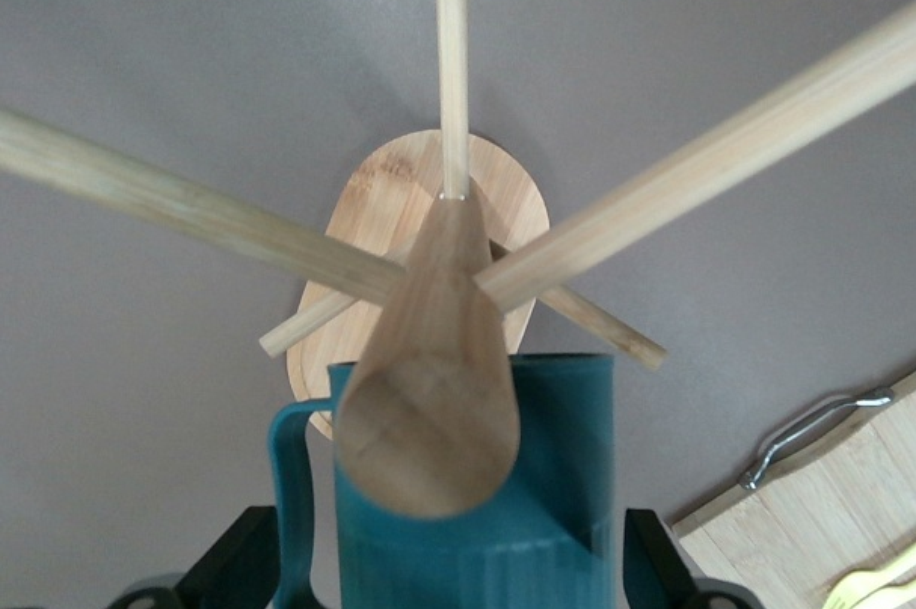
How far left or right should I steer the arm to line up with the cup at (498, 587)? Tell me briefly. Probably 13 millimetres right.
